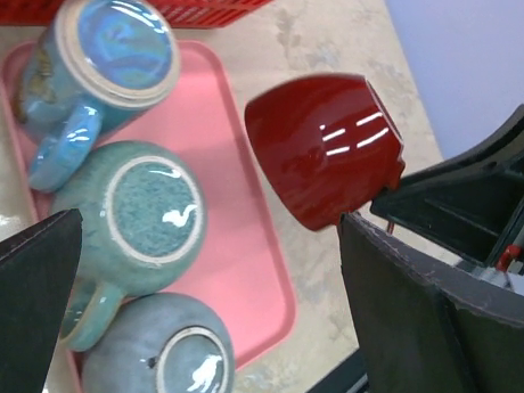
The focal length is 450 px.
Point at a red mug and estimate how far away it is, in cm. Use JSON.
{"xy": [325, 138], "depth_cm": 28.6}
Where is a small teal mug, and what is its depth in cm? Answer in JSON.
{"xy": [103, 66], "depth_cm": 26.0}
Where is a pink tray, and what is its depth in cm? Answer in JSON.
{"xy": [239, 275], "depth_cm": 41.7}
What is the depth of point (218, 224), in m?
0.419
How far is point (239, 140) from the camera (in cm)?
46.0
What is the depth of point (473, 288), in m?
0.083
